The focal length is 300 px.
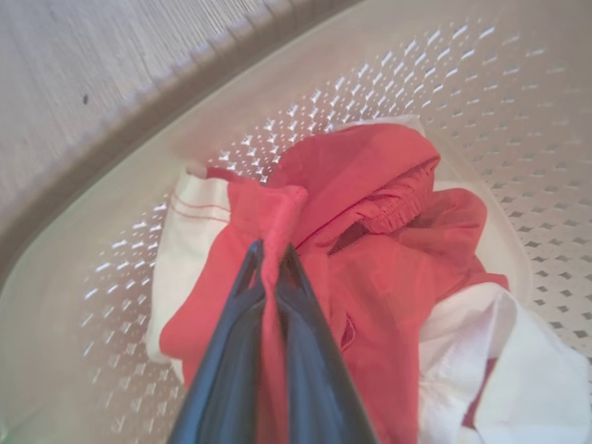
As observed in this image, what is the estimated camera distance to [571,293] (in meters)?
0.173

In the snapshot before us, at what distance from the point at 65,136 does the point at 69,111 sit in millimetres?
22

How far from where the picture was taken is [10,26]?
0.237 metres

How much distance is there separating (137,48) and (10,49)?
4.63 inches

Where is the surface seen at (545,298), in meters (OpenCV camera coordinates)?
(0.151, 0.046, 0.186)

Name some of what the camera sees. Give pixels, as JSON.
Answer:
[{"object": "clothing", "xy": [382, 259]}]

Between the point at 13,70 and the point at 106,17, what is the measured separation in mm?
94

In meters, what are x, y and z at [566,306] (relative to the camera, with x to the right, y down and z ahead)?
(0.156, 0.049, 0.176)

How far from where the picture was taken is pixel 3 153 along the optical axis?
237 millimetres

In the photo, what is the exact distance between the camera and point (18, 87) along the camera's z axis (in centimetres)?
23.8

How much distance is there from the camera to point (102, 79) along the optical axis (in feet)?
0.792

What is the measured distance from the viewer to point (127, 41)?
0.243 metres

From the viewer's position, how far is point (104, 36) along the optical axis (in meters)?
0.242

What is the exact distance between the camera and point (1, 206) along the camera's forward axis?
236 millimetres
